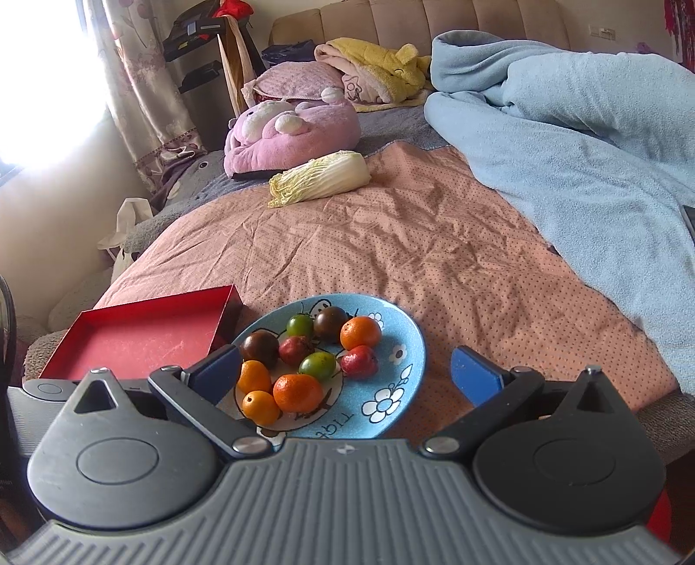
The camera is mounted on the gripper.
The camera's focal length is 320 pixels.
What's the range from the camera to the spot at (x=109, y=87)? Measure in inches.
44.9 in
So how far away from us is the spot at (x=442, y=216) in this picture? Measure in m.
0.468 m
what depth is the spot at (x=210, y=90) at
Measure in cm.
163.9 cm
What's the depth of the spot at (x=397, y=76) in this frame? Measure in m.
1.104 m
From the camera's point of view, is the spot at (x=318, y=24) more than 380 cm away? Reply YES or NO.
NO
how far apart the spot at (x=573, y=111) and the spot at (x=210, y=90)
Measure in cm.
194.7 cm
